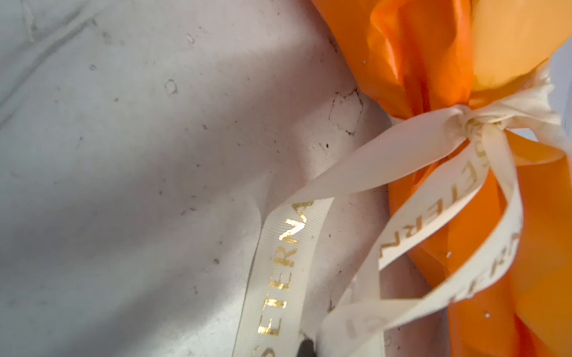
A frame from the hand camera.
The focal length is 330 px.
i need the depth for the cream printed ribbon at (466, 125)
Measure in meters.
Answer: around 0.106 m
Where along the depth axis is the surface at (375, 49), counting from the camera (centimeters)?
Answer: around 11.9 cm
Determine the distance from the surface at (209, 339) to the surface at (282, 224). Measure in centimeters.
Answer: around 4.7 cm
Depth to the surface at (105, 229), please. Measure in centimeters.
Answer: around 10.5 cm
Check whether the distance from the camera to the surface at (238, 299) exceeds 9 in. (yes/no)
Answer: no
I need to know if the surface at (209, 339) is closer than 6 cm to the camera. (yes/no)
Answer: no
